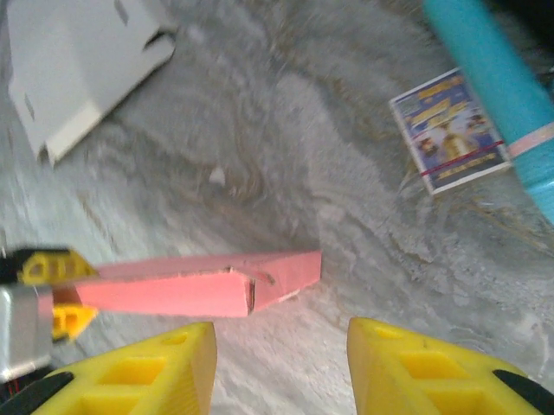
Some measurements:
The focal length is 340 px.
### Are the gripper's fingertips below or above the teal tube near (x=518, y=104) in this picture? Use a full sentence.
In the picture, the gripper's fingertips are below the teal tube near (x=518, y=104).

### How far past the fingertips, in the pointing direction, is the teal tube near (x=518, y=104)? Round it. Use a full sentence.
The fingertips would draw level with the teal tube near (x=518, y=104) after a forward move of 0.17 meters.

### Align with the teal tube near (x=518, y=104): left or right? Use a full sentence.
The lateral correction needed for the teal tube near (x=518, y=104) is to the right.

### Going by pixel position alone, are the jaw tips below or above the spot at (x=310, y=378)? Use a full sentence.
In the photo, the jaw tips are above the spot at (x=310, y=378).

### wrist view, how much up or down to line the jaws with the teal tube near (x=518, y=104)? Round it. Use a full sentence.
The gripper's vertical error to the teal tube near (x=518, y=104), expressed in its own frame, is 0.04 meters up.

